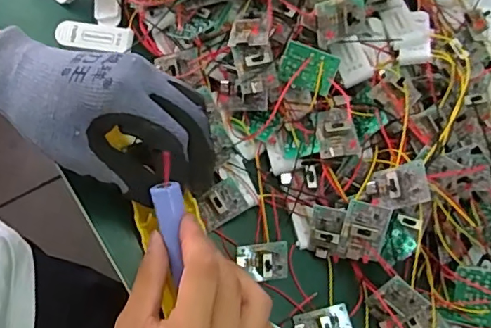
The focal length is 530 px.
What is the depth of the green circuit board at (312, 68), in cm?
34.2
